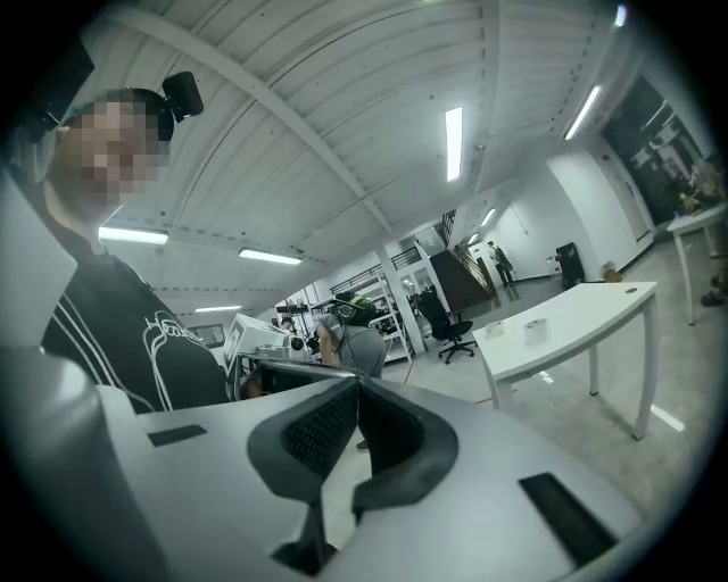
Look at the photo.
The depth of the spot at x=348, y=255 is 3.51 metres.
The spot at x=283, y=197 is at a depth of 1.65 metres.
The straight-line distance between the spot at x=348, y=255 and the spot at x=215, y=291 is 2.85 metres.
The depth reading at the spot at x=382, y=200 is 2.36 metres.
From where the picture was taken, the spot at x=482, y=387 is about 1.23 metres away.
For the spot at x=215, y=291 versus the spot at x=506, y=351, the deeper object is the spot at x=215, y=291.
